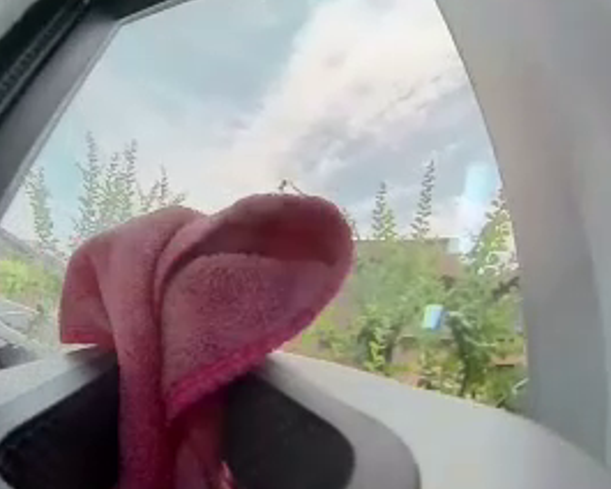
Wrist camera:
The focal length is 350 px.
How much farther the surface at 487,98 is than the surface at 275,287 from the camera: 94.6 cm.
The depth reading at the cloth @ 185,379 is 8.8 cm.
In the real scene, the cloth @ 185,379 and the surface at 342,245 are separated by 5.3 cm, point to point.
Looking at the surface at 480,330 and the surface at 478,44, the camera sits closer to the surface at 478,44.
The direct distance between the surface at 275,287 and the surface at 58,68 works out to 48.7 cm.
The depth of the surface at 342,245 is 9.0 cm.
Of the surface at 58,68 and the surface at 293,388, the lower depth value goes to the surface at 293,388.
